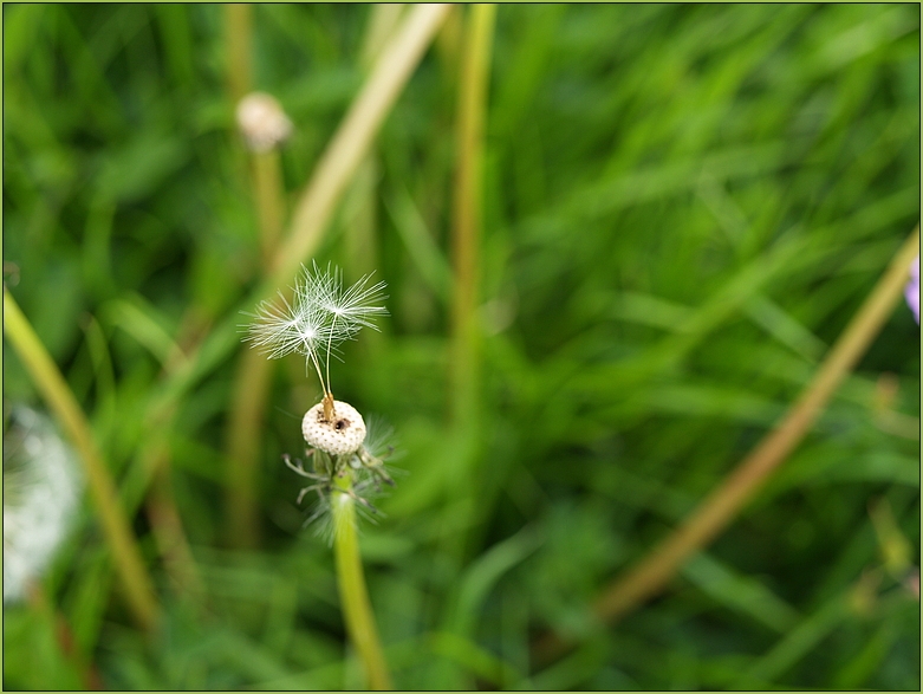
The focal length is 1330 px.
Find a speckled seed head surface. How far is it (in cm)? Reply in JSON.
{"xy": [335, 428], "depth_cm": 18.3}
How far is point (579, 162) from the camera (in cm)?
35.9
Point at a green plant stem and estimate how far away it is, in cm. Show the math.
Pixel: (756, 460)
Endpoints: (554, 655), (916, 229)
Span in the image = √((916 - 554)² + (655 - 229)²) = 559 px
Real span ≈ 12.1 cm
Depth = focal length × real span / span in the image = 1330 × 12.1 / 559 = 28.8 cm
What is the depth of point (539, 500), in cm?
33.9
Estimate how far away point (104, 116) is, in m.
0.354
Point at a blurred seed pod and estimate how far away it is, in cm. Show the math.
Pixel: (262, 122)
Endpoints: (249, 93), (273, 147)
Span in the image = √((273 - 249)² + (147 - 93)²) = 59 px
Real span ≈ 1.2 cm
Depth = focal length × real span / span in the image = 1330 × 1.2 / 59 = 27.1 cm
